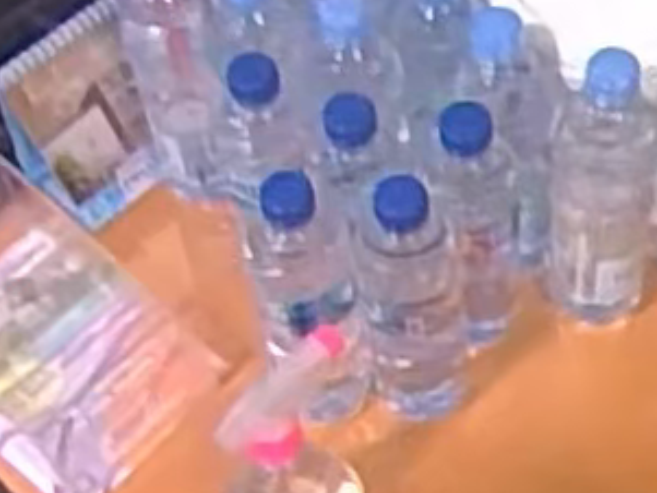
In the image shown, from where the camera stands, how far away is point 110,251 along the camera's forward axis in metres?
1.160

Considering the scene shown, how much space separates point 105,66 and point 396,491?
0.395 m

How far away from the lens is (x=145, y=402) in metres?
1.074

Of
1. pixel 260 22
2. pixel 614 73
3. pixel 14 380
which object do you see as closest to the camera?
pixel 614 73

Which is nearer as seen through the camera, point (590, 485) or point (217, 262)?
point (590, 485)

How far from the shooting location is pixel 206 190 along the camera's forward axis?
1.178m

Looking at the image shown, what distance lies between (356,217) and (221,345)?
0.213 m

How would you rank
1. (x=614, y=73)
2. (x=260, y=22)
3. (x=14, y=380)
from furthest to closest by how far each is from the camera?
1. (x=14, y=380)
2. (x=260, y=22)
3. (x=614, y=73)

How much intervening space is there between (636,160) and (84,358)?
428 mm

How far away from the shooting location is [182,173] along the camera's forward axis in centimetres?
117.0

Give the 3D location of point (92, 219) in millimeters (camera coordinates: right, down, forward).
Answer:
(-183, -21, 1174)

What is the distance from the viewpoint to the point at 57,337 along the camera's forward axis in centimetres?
112.5

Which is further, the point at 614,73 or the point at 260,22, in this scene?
the point at 260,22

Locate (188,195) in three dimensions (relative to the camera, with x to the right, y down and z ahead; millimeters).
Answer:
(-109, -40, 1178)

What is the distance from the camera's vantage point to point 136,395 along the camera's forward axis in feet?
3.534

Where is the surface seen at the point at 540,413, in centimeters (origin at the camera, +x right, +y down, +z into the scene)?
(14.9, 11.8, 104.1)

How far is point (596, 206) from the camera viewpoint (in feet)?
3.249

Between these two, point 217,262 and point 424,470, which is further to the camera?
point 217,262

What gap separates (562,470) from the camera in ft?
3.330

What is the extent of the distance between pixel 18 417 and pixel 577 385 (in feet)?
1.303

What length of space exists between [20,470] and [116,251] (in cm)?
19.1

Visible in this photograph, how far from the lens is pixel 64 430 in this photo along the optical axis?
3.475 feet

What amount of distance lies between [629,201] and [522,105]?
0.313 feet
